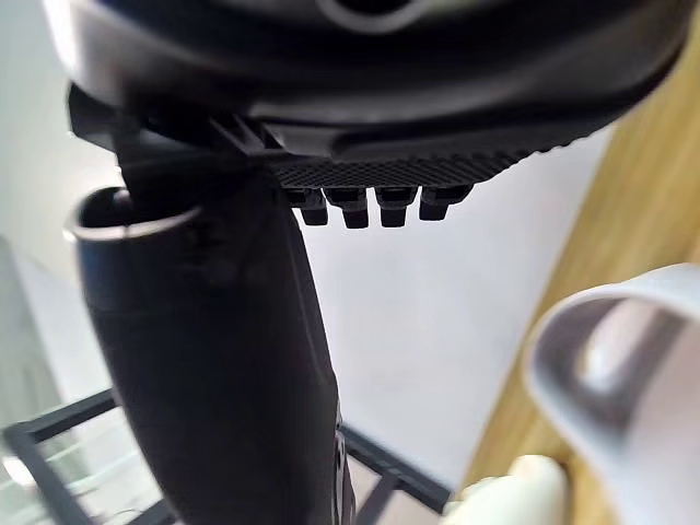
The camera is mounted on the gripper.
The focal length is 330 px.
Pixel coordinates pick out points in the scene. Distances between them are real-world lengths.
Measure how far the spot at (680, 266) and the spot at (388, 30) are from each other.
22.6 centimeters.
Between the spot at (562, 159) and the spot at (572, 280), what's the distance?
10.7 centimeters.
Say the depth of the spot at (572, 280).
21.8 centimeters.
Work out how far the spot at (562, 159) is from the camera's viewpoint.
26.2 centimeters.
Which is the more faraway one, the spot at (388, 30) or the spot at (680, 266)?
The spot at (680, 266).
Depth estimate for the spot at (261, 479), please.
6.3 centimeters.
